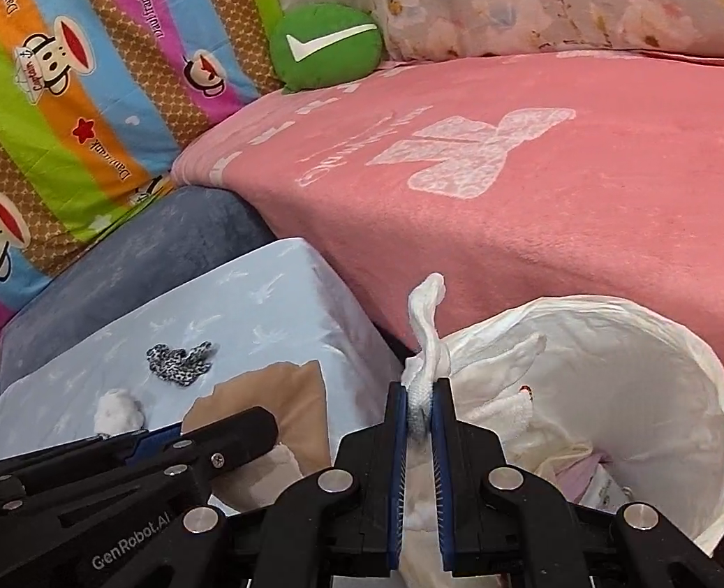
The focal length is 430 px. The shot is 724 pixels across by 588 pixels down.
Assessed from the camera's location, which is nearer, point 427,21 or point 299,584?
point 299,584

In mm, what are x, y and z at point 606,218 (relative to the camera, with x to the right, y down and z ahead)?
(215, -68, 336)

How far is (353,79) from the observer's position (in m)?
1.188

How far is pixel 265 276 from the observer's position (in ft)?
1.774

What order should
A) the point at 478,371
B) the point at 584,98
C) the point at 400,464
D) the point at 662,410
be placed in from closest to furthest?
1. the point at 400,464
2. the point at 478,371
3. the point at 662,410
4. the point at 584,98

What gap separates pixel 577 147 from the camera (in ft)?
1.455

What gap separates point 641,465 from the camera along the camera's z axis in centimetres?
33.0

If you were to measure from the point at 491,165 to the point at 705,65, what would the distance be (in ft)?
1.763

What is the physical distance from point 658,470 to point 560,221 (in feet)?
0.820

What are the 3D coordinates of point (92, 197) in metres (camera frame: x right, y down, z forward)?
(-0.729, -0.251, 0.974)

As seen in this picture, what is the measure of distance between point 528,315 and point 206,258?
71.8cm

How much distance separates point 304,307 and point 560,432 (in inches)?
11.71

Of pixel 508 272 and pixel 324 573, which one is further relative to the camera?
pixel 508 272

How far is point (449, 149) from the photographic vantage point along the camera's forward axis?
54.4cm

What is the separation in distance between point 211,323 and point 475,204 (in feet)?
1.087

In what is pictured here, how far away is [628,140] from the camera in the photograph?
42.0cm

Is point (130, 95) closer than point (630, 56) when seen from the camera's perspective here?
No

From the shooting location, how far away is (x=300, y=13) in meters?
1.154

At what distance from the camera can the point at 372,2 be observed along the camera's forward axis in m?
1.088

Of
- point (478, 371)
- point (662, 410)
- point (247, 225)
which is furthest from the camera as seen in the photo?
point (247, 225)

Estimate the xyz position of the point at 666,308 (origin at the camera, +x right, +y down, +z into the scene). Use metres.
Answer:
(0.226, 0.011, 0.265)

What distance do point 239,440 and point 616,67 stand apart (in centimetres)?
84.0

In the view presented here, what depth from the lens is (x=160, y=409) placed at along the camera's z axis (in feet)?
1.355
